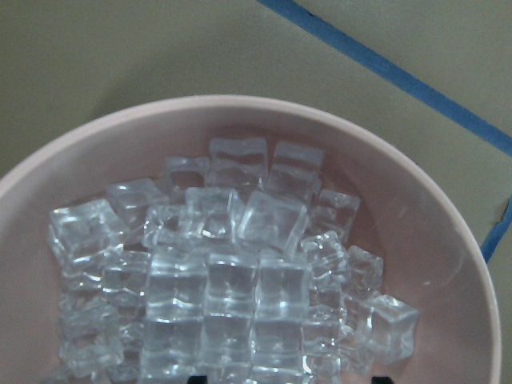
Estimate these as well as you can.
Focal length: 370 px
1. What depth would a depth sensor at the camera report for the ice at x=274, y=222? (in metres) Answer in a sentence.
The image puts the ice at x=274, y=222 at a depth of 0.157 m.
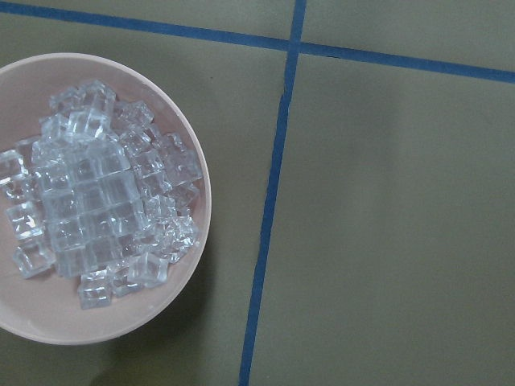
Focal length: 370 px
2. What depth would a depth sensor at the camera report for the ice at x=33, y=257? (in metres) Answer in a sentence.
The image puts the ice at x=33, y=257 at a depth of 0.310 m.
